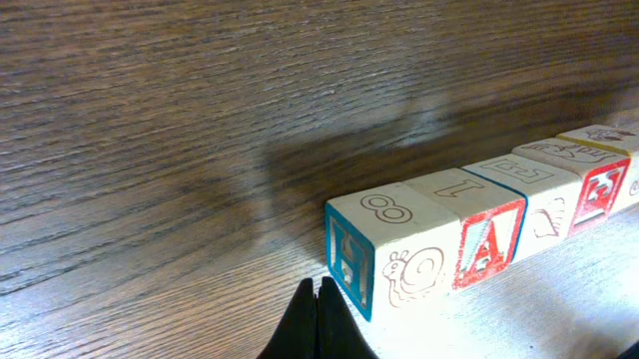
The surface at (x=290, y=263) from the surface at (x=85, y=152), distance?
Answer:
Approximately 6.9 centimeters.
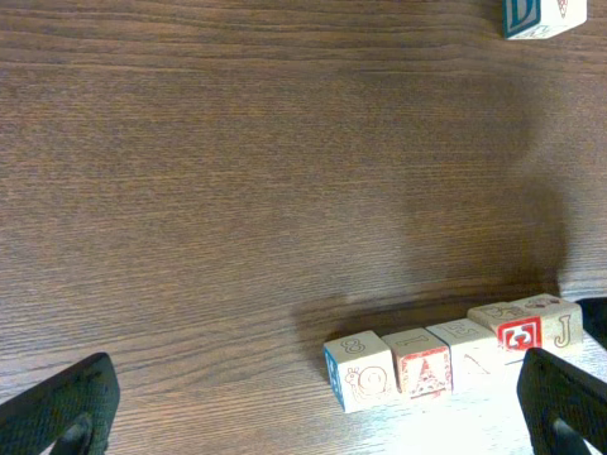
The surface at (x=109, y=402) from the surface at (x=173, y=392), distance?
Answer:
Approximately 14.7 centimeters.
